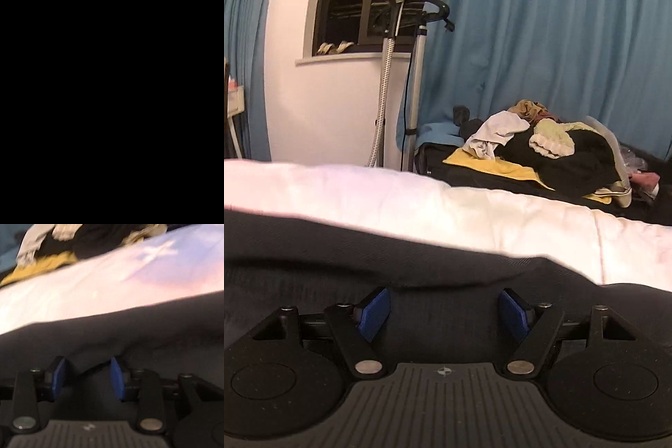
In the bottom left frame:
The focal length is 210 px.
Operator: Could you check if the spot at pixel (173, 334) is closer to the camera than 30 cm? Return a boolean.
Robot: true
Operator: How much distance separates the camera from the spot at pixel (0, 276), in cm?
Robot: 93.1 cm
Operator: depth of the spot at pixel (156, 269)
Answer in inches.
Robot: 11.7 in
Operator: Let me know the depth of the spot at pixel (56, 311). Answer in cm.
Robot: 28.3 cm
